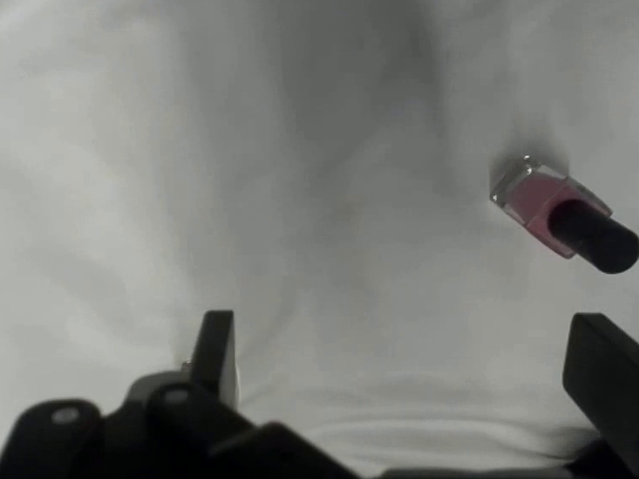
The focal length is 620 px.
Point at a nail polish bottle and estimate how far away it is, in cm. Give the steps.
Position in the image: (544, 200)
Opposite edges: (547, 246), (588, 191)
Apparent size = sqrt((588 - 547)^2 + (246 - 191)^2) = 69 px
Physical size ≈ 2.7 cm
Distance = focal length * physical size / apparent size = 620 * 2.7 / 69 = 24.3 cm
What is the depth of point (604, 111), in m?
0.278
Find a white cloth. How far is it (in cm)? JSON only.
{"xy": [95, 136], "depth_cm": 27.7}
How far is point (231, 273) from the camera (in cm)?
30.1
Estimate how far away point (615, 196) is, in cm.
29.2
